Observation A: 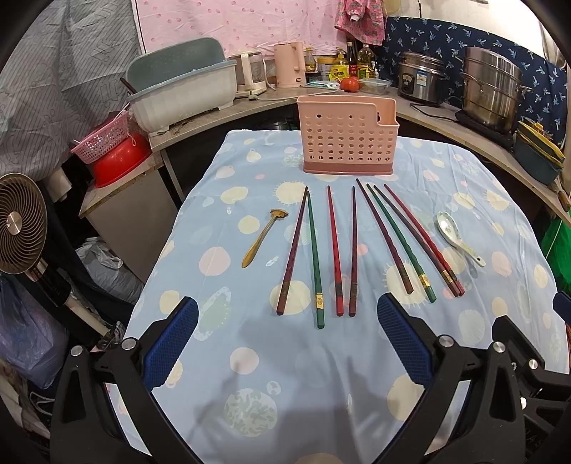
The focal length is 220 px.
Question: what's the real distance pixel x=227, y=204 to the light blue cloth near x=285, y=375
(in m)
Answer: The direct distance between pixel x=227, y=204 and the light blue cloth near x=285, y=375 works out to 0.289 m.

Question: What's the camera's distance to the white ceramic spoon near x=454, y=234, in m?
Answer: The white ceramic spoon near x=454, y=234 sits 0.271 m from the camera.

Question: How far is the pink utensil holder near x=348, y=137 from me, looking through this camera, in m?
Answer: Looking through the camera, the pink utensil holder near x=348, y=137 is about 0.360 m away.

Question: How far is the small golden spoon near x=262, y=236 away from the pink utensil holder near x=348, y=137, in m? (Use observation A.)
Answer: The small golden spoon near x=262, y=236 and the pink utensil holder near x=348, y=137 are 0.234 m apart.

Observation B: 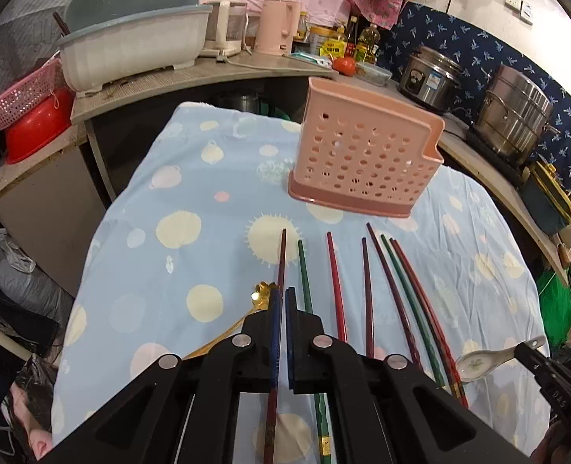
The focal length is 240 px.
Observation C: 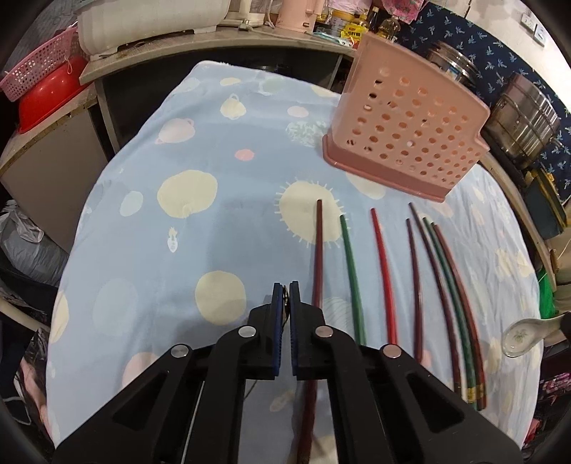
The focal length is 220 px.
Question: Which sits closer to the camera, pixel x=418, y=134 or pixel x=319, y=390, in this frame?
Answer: Weighing pixel x=418, y=134 against pixel x=319, y=390 for camera distance, the nearer is pixel x=319, y=390.

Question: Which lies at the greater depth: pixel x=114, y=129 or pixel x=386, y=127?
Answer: Of the pair pixel x=114, y=129 and pixel x=386, y=127, the one farther out is pixel x=114, y=129.

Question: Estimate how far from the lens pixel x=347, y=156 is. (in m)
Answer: From the lens, pixel x=347, y=156 is about 0.218 m away.

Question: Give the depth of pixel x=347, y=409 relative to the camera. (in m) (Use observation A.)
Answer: By my estimate, pixel x=347, y=409 is 0.147 m from the camera.

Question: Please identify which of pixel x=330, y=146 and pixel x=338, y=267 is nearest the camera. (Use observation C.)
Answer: Of the two, pixel x=330, y=146 and pixel x=338, y=267, the one nearest the camera is pixel x=338, y=267.

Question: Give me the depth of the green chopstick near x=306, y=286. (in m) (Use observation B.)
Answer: The green chopstick near x=306, y=286 is at a depth of 0.231 m.

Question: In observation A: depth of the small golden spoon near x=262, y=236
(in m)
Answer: The camera is separated from the small golden spoon near x=262, y=236 by 0.317 m.

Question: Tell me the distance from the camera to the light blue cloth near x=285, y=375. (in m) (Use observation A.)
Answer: In camera coordinates, the light blue cloth near x=285, y=375 has a depth of 0.180 m.

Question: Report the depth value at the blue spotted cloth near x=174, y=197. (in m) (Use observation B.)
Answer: The distance between the camera and the blue spotted cloth near x=174, y=197 comes out to 0.273 m.

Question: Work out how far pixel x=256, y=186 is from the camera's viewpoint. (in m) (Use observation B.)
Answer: Seen from the camera, pixel x=256, y=186 lies at a depth of 0.313 m.

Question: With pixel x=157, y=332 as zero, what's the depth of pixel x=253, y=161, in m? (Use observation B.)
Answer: The depth gap between pixel x=157, y=332 and the farther pixel x=253, y=161 is 0.169 m.

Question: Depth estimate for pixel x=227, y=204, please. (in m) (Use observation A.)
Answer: By my estimate, pixel x=227, y=204 is 0.376 m from the camera.

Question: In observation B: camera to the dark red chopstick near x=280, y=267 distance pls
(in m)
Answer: From where the picture was taken, the dark red chopstick near x=280, y=267 is about 0.241 m away.

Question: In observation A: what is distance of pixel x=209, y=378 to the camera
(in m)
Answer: Pixel x=209, y=378 lies at roughly 0.177 m from the camera.

